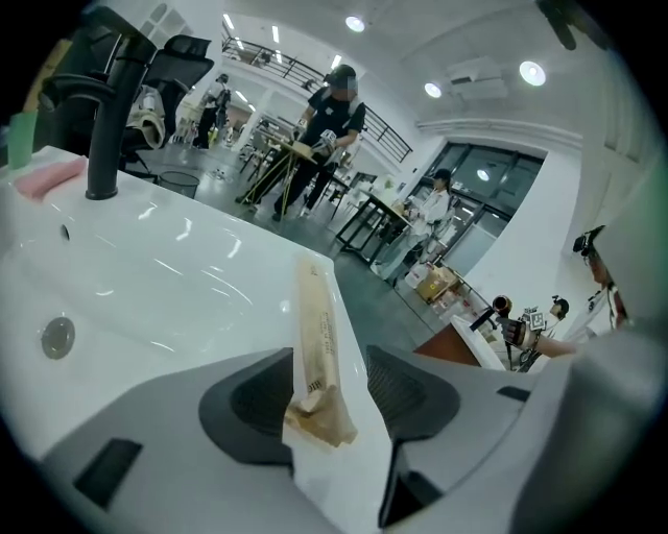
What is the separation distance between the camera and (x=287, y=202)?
1.601m

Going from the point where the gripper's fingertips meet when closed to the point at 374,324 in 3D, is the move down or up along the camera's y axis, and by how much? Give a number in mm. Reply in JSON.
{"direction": "down", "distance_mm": 379}

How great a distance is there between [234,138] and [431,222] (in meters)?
6.792

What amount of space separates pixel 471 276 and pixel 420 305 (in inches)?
56.66

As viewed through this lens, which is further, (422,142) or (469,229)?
(422,142)

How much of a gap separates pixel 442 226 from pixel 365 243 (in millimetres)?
1086

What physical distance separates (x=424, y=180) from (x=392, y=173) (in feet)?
4.619

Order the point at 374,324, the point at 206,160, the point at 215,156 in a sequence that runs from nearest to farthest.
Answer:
the point at 374,324 → the point at 206,160 → the point at 215,156

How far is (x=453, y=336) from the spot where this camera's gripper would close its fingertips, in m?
0.788

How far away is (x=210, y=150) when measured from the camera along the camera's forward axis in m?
2.628

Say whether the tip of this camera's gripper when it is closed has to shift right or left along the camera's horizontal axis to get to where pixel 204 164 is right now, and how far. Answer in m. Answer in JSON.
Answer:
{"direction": "left", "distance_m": 1.965}

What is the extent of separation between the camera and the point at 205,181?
1.342 metres

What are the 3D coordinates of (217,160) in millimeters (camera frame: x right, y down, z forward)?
(-2215, -2067, 2286)

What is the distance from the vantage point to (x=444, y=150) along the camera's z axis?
414.8 cm

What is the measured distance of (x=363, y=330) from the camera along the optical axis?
100.6 centimetres

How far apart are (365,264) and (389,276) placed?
379mm

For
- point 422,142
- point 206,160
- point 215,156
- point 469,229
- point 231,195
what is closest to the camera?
point 231,195

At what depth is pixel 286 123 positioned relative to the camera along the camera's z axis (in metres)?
4.313

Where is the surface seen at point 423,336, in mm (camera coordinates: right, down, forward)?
(932, 716, 1425)

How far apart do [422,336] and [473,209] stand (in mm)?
3787

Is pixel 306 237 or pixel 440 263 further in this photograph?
pixel 440 263

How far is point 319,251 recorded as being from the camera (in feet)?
5.211

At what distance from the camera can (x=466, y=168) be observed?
3.448 m

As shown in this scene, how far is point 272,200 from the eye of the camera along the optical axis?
203.5 centimetres

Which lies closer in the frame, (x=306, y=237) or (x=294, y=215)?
(x=306, y=237)

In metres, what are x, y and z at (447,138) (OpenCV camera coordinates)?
(4.007, -4.538, 3.870)

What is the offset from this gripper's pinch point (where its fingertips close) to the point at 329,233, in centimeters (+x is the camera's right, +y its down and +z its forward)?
(-6.2, -56.4, 220.8)
